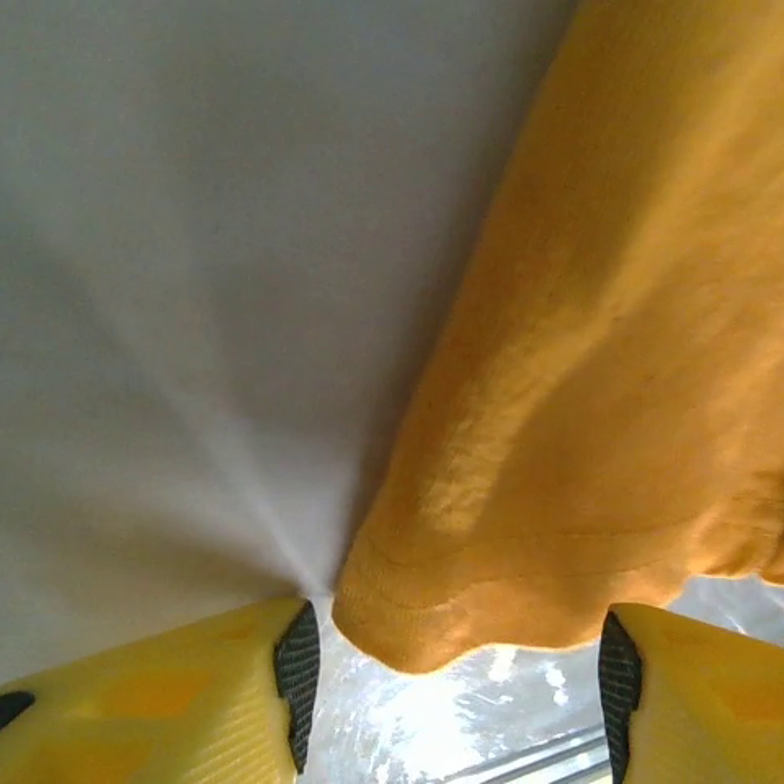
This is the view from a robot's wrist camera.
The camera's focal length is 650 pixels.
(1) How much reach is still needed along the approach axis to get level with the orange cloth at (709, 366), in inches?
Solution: roughly 0.6 inches
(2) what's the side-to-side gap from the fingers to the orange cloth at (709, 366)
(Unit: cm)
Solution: 3.6 centimetres to the right
